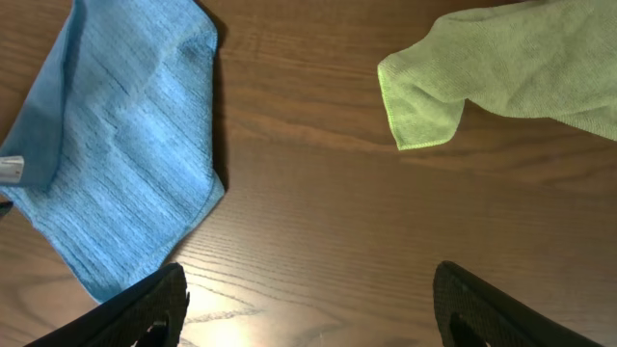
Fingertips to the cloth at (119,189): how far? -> 32.2 centimetres.
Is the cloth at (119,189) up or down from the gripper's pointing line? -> Down.
